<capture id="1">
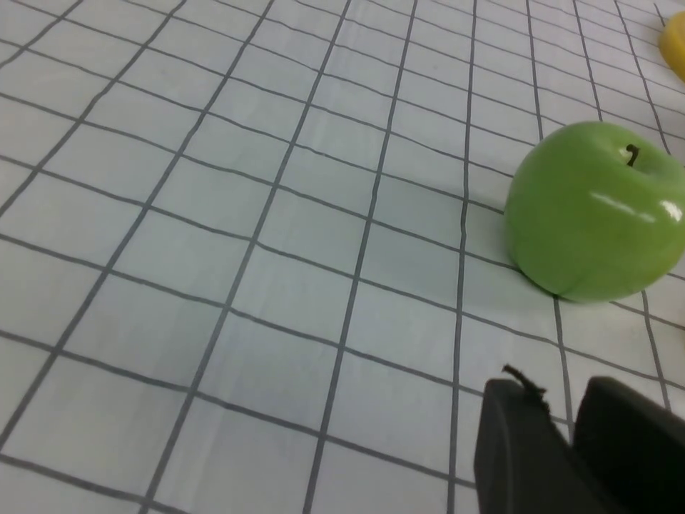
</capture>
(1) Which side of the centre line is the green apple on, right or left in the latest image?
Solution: Right
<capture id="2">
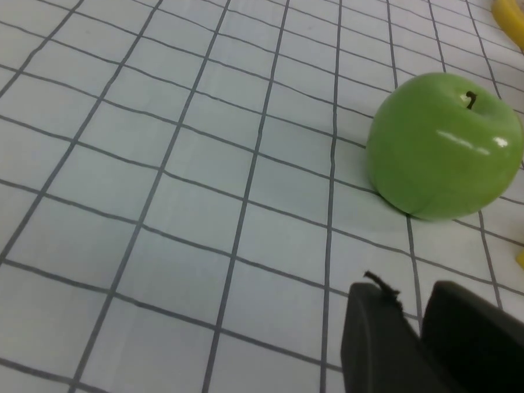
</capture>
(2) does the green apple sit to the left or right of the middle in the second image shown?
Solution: Right
